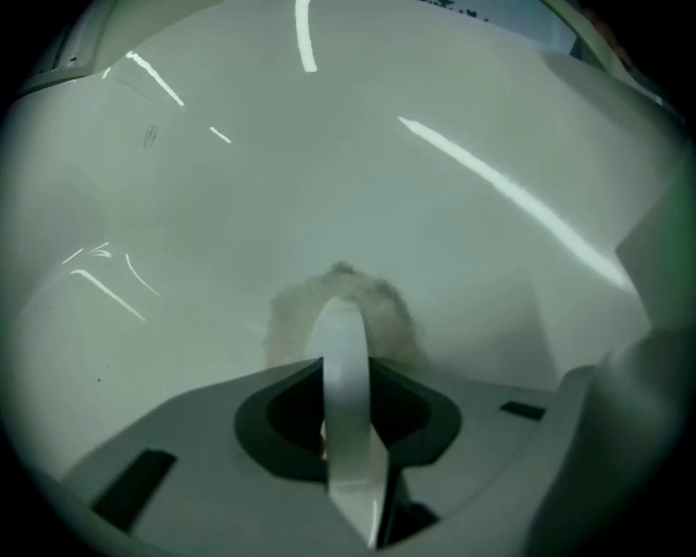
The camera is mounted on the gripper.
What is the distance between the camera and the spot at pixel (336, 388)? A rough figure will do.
Roughly 8 cm.
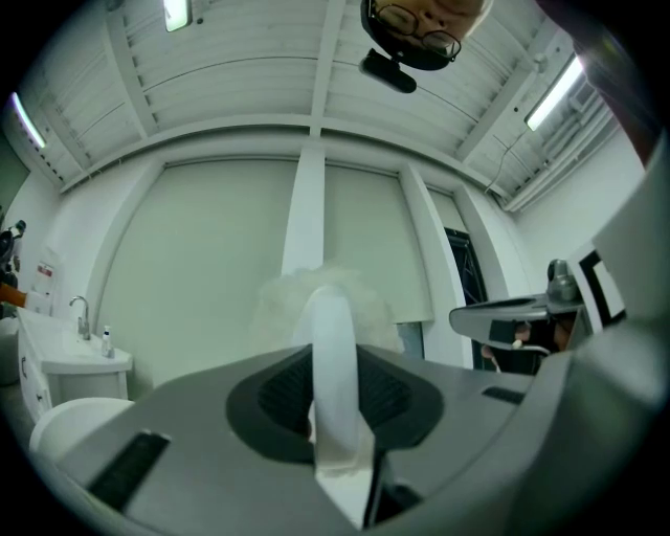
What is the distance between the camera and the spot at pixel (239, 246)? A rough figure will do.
Roughly 91 cm.
